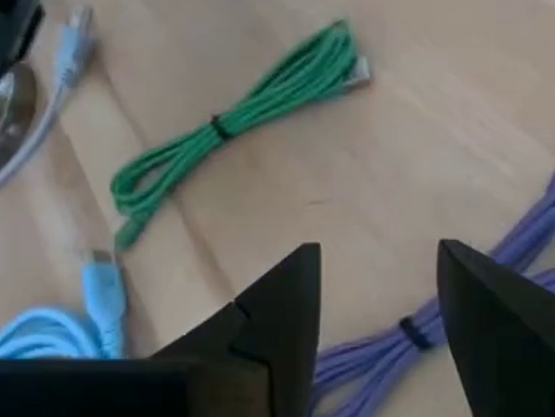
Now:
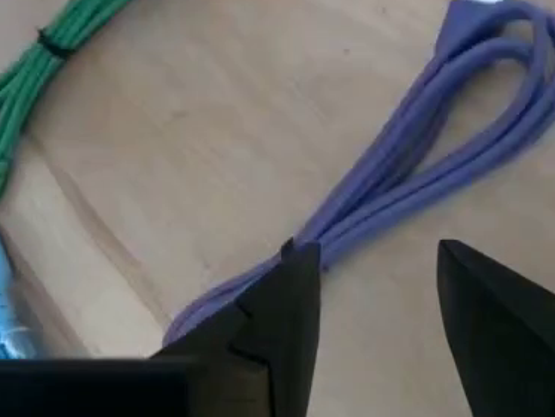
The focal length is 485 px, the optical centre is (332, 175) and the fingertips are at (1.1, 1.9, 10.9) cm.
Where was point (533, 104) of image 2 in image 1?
out of view
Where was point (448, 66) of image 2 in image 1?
out of view
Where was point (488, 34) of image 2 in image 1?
out of view
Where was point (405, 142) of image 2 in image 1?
[517, 254]
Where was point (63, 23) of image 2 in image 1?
[235, 113]
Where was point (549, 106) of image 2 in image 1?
out of view
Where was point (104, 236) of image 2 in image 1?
[222, 288]
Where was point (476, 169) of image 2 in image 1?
out of view
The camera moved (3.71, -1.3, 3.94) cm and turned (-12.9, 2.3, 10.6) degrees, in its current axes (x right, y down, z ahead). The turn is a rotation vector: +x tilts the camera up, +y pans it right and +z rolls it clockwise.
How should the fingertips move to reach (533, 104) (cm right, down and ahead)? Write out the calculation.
Same point in image 1: out of view, so can't triangulate
Depth by eye ~ 11.4 cm
Right of the camera = (x - centre x) * depth / focal length = (533 - 332) * 11.4 / 485 = 4.7 cm
Down from the camera = (y - centre y) * depth / focal length = (104 - 175) * 11.4 / 485 = -1.7 cm
From the fingertips = (right, down, depth) - fingertips = (4.7, -1.7, 11.4) - (1.1, 1.9, 10.9) = (3.6, -3.6, 0.5) cm
Would closing now pinch that exact spot? no
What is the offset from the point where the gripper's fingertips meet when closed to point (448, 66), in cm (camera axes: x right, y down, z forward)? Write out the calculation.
Same point in image 1: out of view, so can't triangulate
Depth by eye ~ 11.7 cm
Right of the camera = (x - centre x) * depth / focal length = (448 - 332) * 11.7 / 485 = 2.8 cm
Down from the camera = (y - centre y) * depth / focal length = (66 - 175) * 11.7 / 485 = -2.6 cm
From the fingertips = (right, down, depth) - fingertips = (2.8, -2.6, 11.7) - (1.1, 1.9, 10.9) = (1.7, -4.5, 0.8) cm
Would closing now pinch that exact spot? no
